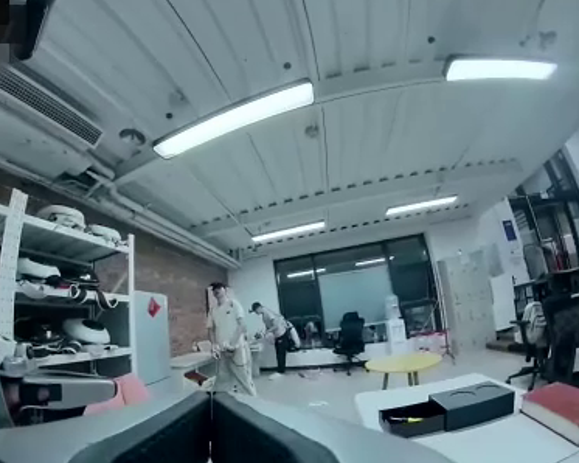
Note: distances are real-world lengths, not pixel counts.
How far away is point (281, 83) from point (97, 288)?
217.6 centimetres

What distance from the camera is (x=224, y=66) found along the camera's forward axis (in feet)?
5.27

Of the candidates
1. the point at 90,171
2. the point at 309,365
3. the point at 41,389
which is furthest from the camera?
the point at 309,365

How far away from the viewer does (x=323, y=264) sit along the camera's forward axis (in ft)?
18.72

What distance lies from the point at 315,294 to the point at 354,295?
34.47 inches

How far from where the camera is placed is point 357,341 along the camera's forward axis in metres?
4.42

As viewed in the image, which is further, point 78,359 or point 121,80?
point 121,80

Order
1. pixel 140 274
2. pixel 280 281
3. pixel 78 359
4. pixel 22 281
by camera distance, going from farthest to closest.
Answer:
pixel 280 281 > pixel 140 274 > pixel 78 359 > pixel 22 281

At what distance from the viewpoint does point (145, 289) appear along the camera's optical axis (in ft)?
8.64

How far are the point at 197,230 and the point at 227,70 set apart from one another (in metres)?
2.93

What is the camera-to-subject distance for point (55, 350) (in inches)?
33.26

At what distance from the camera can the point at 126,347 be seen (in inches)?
55.66

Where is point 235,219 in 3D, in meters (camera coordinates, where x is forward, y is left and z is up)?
(3.795, 0.862, 0.203)

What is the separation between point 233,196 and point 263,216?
25.89 inches

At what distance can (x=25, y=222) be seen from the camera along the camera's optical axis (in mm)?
851

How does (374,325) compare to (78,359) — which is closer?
(78,359)

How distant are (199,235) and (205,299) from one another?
4.177 ft

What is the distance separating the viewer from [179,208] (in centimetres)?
338.1

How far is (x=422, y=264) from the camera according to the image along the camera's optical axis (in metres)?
5.34

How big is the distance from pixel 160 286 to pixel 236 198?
1742mm

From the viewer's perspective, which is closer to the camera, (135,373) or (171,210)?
(135,373)

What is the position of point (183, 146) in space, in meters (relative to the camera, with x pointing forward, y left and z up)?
(1.701, 0.774, 0.688)

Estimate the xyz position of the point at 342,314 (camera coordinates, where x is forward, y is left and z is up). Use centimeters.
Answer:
(527.0, -125.0, -181.4)
